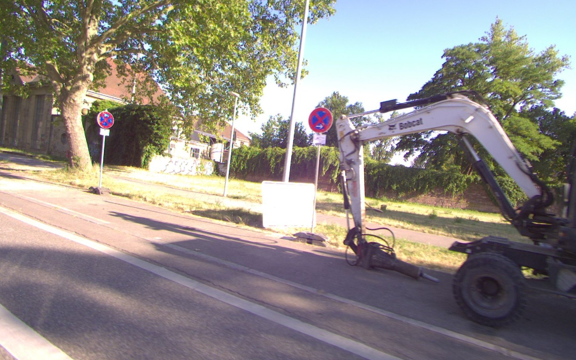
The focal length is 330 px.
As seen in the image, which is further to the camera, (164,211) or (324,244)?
(164,211)

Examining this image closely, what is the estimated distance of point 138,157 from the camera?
96.9ft

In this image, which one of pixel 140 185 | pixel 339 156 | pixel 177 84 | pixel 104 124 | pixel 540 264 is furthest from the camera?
pixel 140 185

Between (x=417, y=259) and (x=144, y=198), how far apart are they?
945 cm

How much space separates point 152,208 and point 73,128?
8273 mm

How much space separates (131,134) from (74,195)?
19.0 metres

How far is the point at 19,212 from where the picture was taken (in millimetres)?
8272

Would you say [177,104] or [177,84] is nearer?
[177,84]

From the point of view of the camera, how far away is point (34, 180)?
48.1 feet

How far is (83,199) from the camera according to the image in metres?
11.0

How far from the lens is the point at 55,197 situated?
428 inches

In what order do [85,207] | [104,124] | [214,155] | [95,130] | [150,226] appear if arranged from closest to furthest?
[150,226]
[85,207]
[104,124]
[95,130]
[214,155]

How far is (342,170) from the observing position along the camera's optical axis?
20.5 feet

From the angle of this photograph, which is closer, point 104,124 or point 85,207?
point 85,207

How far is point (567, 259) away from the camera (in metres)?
4.08

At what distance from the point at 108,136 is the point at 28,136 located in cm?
1833

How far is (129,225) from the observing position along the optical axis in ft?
25.5

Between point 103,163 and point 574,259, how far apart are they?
34.8m

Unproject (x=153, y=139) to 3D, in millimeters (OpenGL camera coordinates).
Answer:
(-11253, 3287, -28417)

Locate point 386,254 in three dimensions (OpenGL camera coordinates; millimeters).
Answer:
(2128, -1543, -6984)

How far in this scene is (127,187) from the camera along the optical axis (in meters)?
14.4

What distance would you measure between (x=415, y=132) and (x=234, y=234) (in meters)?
4.65

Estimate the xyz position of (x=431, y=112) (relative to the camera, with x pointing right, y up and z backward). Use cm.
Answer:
(241, 108, -543)
